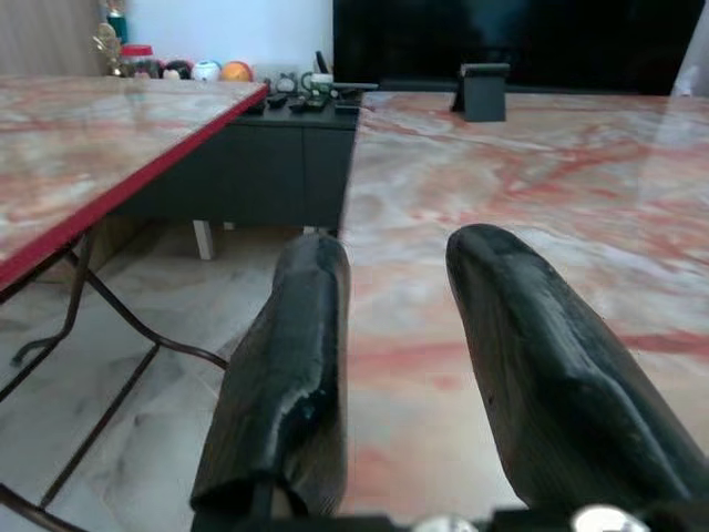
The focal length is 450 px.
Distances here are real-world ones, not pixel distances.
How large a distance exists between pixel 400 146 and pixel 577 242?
0.916ft

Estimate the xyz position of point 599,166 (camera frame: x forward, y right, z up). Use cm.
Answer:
(51.9, 29.7, 11.1)

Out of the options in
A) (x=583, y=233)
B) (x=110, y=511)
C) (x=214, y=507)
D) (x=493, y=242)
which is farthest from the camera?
(x=110, y=511)

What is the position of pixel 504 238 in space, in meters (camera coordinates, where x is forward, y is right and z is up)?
(0.088, 0.031, 0.004)

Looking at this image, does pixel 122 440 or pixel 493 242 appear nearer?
pixel 493 242

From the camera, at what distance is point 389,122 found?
2.277ft

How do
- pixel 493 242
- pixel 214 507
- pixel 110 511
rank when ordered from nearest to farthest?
pixel 214 507
pixel 493 242
pixel 110 511

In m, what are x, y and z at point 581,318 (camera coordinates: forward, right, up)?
(0.064, 0.034, -0.008)

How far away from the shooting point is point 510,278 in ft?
0.24

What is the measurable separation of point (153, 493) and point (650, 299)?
0.92m

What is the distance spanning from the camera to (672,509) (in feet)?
0.18

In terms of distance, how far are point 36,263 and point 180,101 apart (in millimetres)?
577

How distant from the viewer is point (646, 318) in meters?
0.28

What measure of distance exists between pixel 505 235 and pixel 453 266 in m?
0.02

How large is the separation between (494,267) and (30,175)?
56.0 cm

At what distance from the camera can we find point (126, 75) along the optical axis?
138.2 centimetres

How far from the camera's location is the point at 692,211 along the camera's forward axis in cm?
41.9

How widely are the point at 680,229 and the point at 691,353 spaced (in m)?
0.18

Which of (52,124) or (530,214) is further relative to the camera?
(52,124)

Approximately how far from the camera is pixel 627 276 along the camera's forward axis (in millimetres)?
316

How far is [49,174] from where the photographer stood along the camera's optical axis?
492 millimetres

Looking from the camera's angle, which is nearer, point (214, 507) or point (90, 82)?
point (214, 507)

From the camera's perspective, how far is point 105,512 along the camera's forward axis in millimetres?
838
